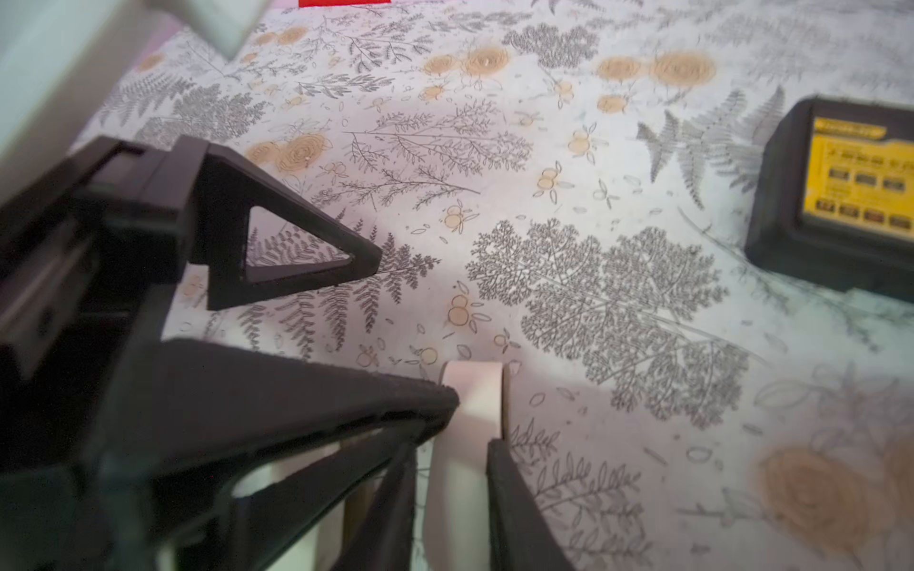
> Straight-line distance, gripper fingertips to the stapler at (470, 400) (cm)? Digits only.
2.2
